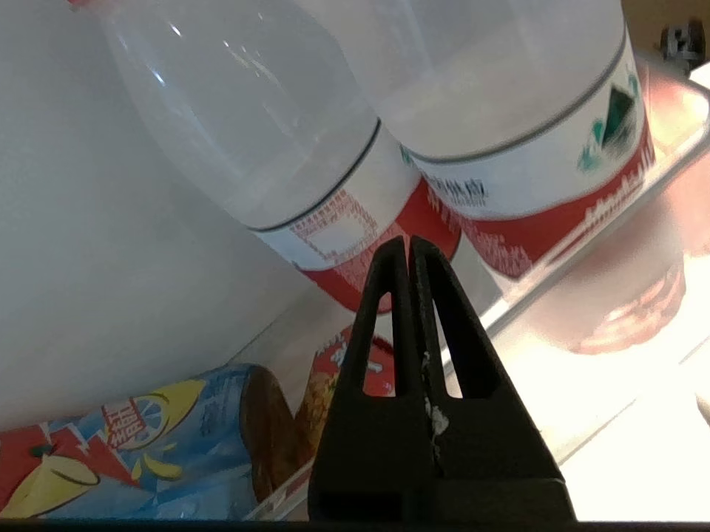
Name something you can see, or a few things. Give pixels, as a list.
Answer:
- clear door shelf [697, 221]

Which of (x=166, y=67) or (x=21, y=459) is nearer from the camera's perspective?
(x=166, y=67)

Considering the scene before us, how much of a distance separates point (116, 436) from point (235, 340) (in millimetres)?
78

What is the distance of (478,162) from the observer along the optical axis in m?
0.12

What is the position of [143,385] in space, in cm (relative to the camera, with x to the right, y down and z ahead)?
(-10.9, 6.2, 25.0)

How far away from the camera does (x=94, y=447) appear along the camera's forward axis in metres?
0.21

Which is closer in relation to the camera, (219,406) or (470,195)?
(470,195)

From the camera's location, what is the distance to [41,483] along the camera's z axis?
19.4cm

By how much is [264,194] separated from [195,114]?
0.099 feet

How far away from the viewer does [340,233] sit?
16.0 centimetres

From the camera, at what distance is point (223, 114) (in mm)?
139

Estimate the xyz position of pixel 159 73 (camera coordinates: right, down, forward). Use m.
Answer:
(-0.054, -0.053, 0.133)

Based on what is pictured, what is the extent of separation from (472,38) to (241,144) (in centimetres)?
7.1

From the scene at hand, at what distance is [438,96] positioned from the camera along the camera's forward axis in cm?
11.4

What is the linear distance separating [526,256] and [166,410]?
16.9 centimetres

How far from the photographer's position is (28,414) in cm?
22.9

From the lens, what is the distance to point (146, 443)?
0.20m
